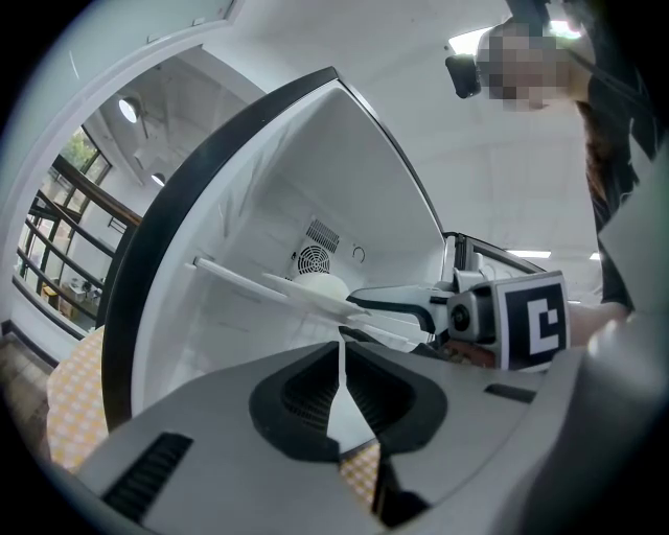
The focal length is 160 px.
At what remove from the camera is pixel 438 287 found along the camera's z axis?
159 millimetres

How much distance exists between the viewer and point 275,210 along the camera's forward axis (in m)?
0.286

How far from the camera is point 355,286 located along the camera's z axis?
42.3 cm

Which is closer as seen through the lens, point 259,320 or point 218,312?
point 218,312

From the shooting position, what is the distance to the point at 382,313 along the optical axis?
35.8 cm

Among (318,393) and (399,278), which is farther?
(399,278)

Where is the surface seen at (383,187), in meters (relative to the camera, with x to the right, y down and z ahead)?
(0.080, -0.137, 0.247)

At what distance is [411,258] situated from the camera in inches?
14.39

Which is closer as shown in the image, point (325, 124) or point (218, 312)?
point (325, 124)

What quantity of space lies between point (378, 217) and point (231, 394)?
1.131ft

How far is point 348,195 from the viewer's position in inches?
11.52

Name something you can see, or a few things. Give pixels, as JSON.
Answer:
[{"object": "plate", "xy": [313, 295]}]

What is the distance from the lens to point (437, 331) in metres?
0.119

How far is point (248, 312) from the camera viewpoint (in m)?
0.259

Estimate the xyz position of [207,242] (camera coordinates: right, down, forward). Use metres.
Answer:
(-0.098, -0.019, 0.100)

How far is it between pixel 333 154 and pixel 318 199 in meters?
0.123

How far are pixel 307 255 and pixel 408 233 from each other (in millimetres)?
229

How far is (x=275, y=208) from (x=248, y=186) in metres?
0.170
